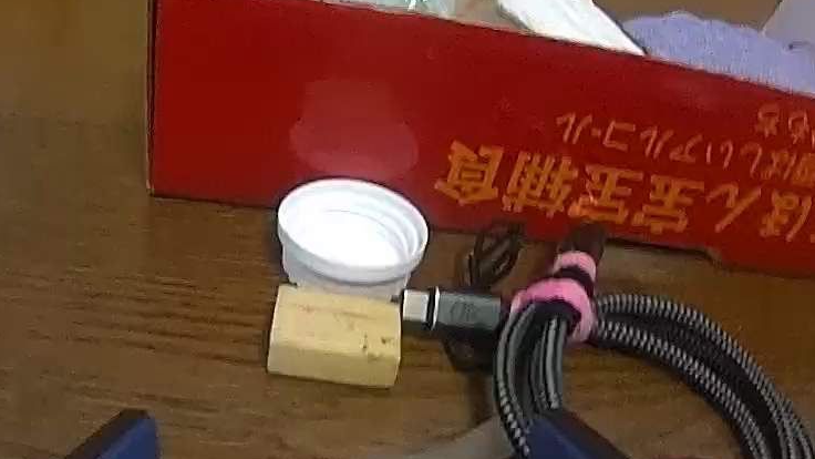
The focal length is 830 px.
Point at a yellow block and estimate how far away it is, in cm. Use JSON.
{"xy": [337, 349], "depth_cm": 19.2}
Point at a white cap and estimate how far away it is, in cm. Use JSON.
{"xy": [350, 235], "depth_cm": 22.2}
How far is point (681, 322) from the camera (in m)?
0.217
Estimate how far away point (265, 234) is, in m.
0.242
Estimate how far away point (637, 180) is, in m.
0.243
